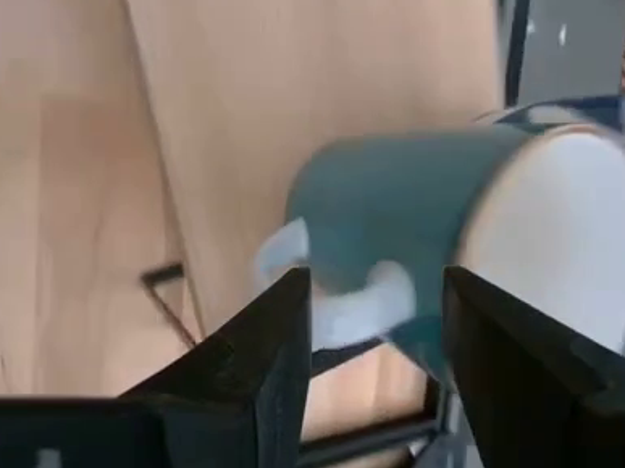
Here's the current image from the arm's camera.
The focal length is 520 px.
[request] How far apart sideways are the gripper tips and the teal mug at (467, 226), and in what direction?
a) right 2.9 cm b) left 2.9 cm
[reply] a) right 2.9 cm
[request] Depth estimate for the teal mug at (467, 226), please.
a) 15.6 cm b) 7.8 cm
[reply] a) 15.6 cm
